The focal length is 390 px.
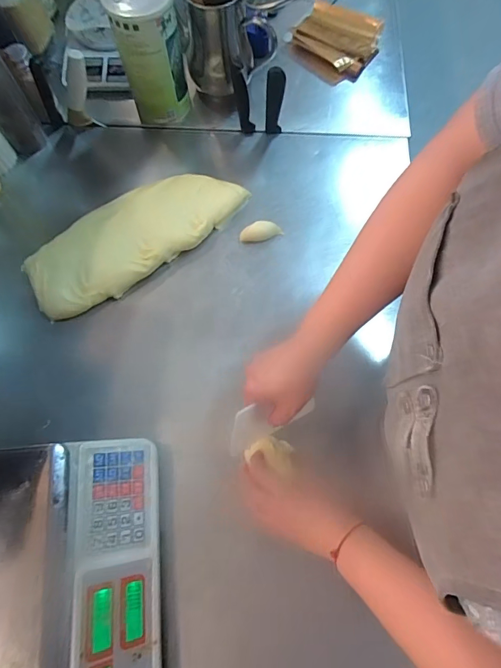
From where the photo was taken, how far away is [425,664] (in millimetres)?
315

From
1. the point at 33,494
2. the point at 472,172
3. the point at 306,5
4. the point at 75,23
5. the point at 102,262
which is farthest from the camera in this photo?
the point at 306,5

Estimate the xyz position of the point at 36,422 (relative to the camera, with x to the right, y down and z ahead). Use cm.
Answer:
(-29.4, 12.2, 53.9)

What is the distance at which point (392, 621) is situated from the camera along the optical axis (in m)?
0.354

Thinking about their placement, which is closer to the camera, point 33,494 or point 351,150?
point 33,494

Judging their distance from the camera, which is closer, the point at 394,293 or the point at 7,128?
the point at 394,293

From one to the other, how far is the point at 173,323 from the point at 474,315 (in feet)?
1.559

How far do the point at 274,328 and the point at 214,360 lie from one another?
0.107 meters

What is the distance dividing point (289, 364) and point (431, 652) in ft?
0.885

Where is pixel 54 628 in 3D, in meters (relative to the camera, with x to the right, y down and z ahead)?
(-0.200, 0.300, 0.399)

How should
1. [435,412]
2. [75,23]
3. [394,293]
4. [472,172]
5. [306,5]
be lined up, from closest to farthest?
[435,412], [472,172], [394,293], [75,23], [306,5]

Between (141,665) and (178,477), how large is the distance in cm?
20.9

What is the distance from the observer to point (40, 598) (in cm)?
40.1

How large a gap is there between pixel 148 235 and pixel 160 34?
0.918 ft

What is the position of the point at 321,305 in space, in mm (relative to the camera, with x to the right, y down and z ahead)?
(72, -29, 399)

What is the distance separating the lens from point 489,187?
0.234 meters

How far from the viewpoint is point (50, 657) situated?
0.389 m

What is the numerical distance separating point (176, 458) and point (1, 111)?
590mm

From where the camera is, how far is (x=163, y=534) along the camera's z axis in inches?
20.86

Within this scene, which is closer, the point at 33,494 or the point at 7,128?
the point at 33,494

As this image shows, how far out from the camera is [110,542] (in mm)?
453

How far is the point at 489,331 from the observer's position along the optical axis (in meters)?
0.181

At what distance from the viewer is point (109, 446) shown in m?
0.487
